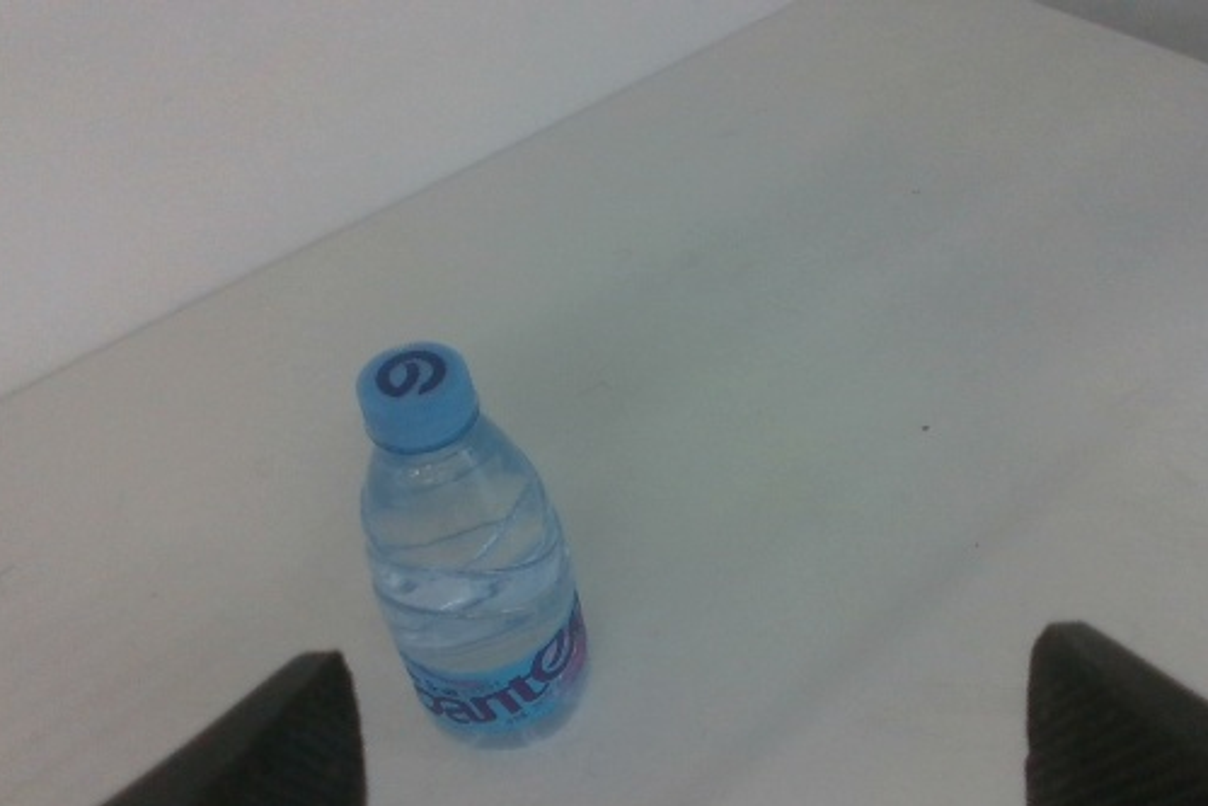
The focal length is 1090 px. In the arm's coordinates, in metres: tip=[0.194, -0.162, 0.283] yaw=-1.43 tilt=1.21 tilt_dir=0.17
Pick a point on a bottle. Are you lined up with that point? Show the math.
Bottle: pixel (463, 531)
Going straight down, the gripper lands: below the image
Offset right in the image ≈ -0.072 m
Offset up in the image ≈ 0.141 m
Image right, in the arm's axes = (cos(yaw), sin(yaw)) = (cos(-1.43), sin(-1.43)) = (0.140, -0.990)
Image up, in the arm's axes = (-sin(yaw), cos(yaw)) = (0.990, 0.140)
Move = offset right × image right + offset up × image up = -0.072 × (0.140, -0.990) + 0.141 × (0.990, 0.140) = (0.130, 0.091) m
Target = tip + move = (0.194, -0.162) + (0.130, 0.091) = (0.324, -0.071) m
Length of the move = √(0.130² + 0.091²) = 0.159 m
Lined up (within 0.02 m)? 0.159 ≥ 0.02, so no
